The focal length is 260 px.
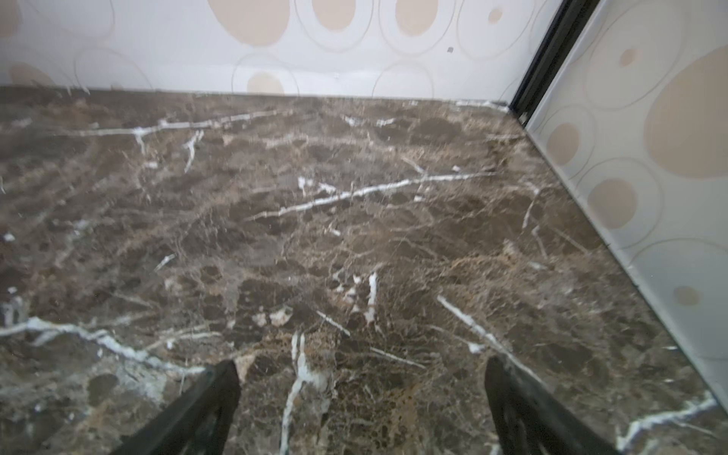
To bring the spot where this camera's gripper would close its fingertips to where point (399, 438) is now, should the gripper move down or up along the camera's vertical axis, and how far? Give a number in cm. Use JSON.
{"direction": "down", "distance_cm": 7.0}

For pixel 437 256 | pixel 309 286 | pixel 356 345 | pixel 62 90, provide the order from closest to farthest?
pixel 356 345, pixel 309 286, pixel 437 256, pixel 62 90

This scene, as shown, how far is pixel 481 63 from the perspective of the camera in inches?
15.70

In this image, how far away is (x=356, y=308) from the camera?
0.198 m

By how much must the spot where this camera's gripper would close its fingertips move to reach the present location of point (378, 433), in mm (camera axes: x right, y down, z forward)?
(10, 68, 60)

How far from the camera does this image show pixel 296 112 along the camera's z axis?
351mm

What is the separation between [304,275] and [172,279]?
103mm

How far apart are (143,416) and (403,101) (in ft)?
1.361

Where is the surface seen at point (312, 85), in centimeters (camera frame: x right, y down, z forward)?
(-8.3, -20.9, 40.9)

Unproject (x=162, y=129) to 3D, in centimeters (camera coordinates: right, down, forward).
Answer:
(-24.8, -10.9, 31.2)

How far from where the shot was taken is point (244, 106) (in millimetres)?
352

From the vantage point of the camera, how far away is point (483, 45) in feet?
1.252

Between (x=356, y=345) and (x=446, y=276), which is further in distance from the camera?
(x=446, y=276)

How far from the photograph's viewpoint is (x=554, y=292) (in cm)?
21.6

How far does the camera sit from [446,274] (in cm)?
22.0

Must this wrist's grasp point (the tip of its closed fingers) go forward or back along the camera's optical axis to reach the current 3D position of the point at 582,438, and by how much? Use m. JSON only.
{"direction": "back", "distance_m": 0.036}

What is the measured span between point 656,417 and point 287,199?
319mm

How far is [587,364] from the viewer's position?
184mm

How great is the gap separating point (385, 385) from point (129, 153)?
13.62 inches

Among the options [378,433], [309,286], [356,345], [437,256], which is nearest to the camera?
[378,433]

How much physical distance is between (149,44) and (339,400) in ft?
1.610

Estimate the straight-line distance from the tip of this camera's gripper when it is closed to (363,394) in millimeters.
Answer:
88

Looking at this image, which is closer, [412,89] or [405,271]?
[405,271]

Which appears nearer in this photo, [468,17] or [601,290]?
[601,290]

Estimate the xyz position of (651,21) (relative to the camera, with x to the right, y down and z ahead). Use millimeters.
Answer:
(307, -204, 272)

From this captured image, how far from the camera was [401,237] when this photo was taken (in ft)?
0.786

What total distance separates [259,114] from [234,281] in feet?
0.756
